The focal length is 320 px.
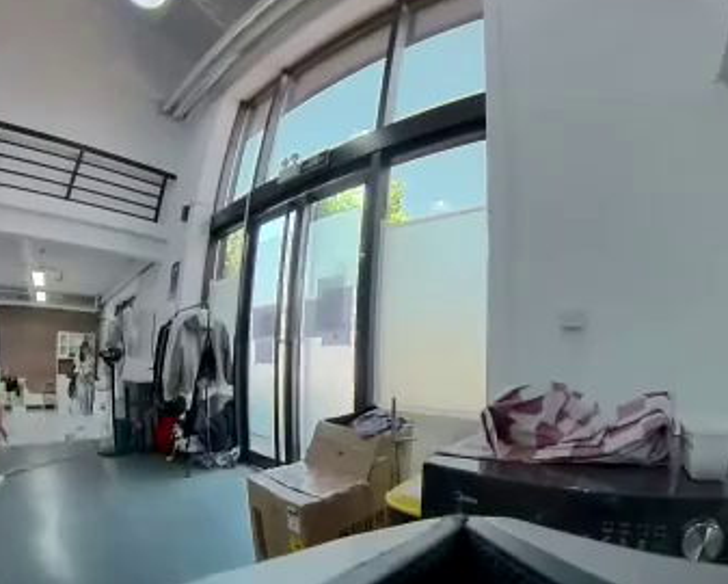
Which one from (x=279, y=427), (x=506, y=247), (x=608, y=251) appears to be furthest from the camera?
(x=279, y=427)

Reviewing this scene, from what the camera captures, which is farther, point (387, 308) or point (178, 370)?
point (178, 370)

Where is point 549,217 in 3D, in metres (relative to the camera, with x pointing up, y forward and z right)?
(0.345, 1.228, 0.754)

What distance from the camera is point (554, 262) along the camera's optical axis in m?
1.18

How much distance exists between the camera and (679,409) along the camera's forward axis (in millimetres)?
739

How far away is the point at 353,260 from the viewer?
2334 millimetres

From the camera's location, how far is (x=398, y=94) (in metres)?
2.46

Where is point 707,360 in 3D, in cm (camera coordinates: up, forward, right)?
(-18.4, 71.2, 117.5)

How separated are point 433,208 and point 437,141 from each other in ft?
1.62

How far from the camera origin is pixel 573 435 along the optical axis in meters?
0.49

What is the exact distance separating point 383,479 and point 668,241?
1.58m

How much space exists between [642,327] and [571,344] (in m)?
0.28

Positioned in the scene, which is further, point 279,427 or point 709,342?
point 279,427

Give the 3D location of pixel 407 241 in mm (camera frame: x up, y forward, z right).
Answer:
(321, 2056, 261)

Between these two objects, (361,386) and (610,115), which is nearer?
(610,115)

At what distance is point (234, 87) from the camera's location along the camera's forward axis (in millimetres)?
3992

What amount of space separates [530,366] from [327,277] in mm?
1665

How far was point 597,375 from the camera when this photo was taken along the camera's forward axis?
96.9 cm

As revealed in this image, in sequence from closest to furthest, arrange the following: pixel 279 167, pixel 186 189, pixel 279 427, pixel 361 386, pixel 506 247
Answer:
pixel 506 247 → pixel 361 386 → pixel 279 427 → pixel 279 167 → pixel 186 189

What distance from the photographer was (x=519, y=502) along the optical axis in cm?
38.6

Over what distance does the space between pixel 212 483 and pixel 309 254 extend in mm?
1954

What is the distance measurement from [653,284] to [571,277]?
322 millimetres

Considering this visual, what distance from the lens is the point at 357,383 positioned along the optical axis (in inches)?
79.47
